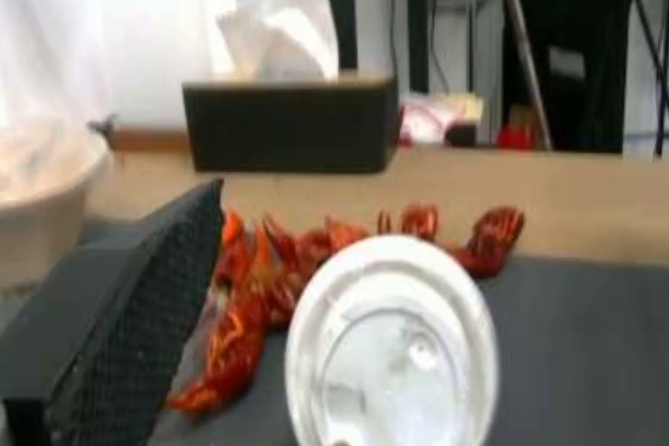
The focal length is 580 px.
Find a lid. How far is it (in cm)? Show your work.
Position in the image: (393, 368)
Edges: (284, 374), (499, 374)
Size in the image = 499 - 284 = 215 px
Actual size ≈ 9.0 cm
Depth = focal length * actual size / size in the image = 580 * 9.0 / 215 = 24.3 cm
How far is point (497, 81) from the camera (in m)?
2.621
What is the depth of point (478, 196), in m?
0.578
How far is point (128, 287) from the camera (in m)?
0.086
